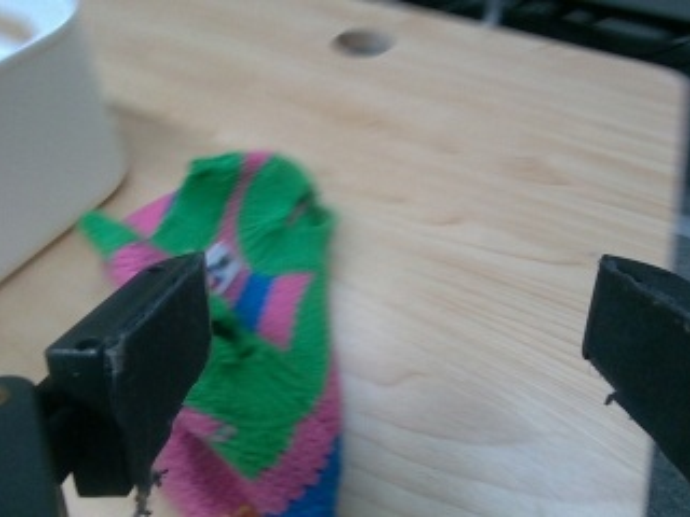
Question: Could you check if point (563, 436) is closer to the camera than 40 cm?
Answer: Yes

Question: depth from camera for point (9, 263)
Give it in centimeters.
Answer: Its depth is about 22.1 cm.

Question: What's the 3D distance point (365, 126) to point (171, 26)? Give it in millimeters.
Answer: Around 229 mm, point to point.

